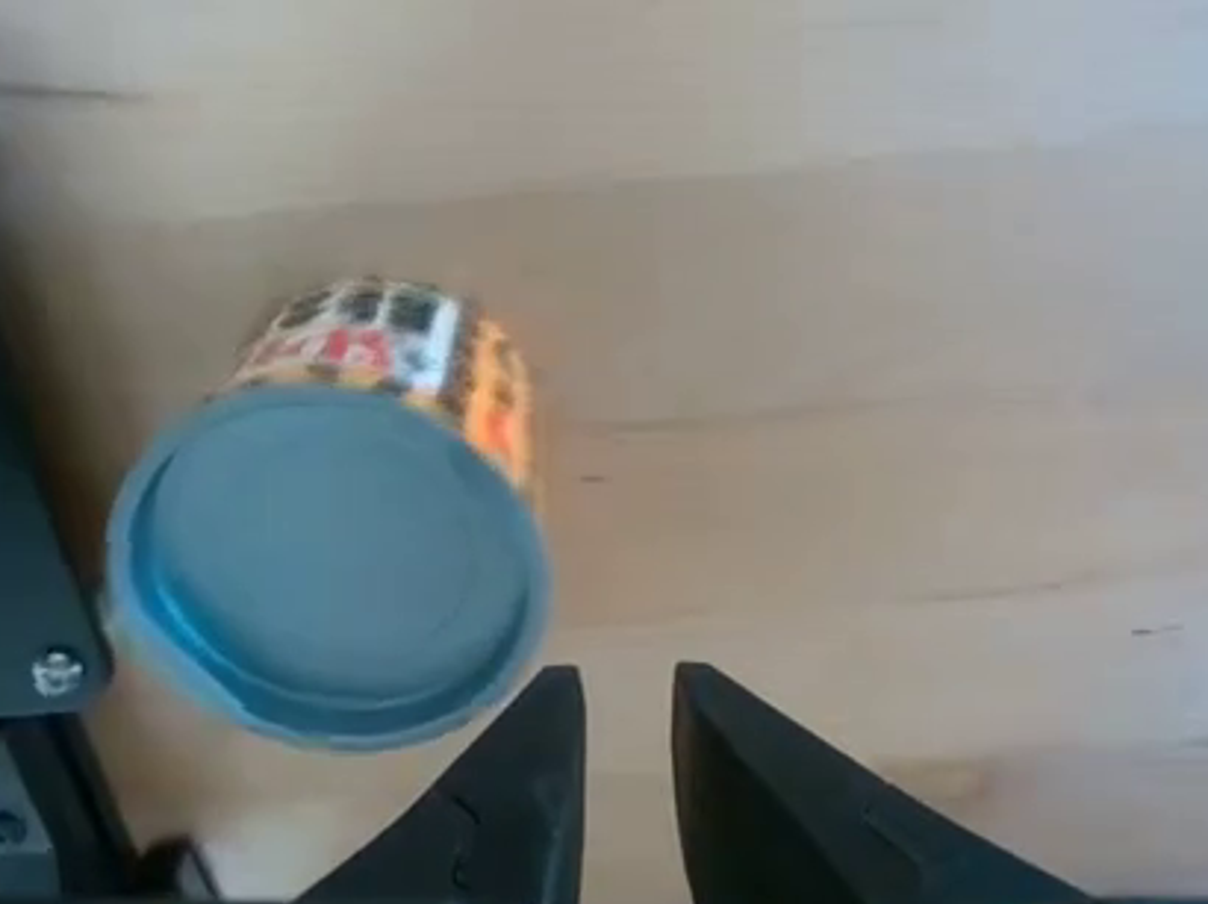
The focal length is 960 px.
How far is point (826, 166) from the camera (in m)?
0.167
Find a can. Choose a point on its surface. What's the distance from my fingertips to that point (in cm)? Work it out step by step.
Where the fingertips would meet: at (614, 706), depth: about 11.0 cm
Can: at (325, 540), depth: about 14.5 cm
Forward = object depth - fingertip depth = 14.5 - 11.0 = 3.5 cm
Right of the fingertips: about -4.1 cm
Down from the fingertips: about -1.9 cm
Distance = sqrt(forward^2 + right^2 + down^2) = sqrt(3.5^2 + (-4.1)^2 + (-1.9)^2) = 5.7 cm
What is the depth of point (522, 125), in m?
0.163
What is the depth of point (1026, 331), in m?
0.182
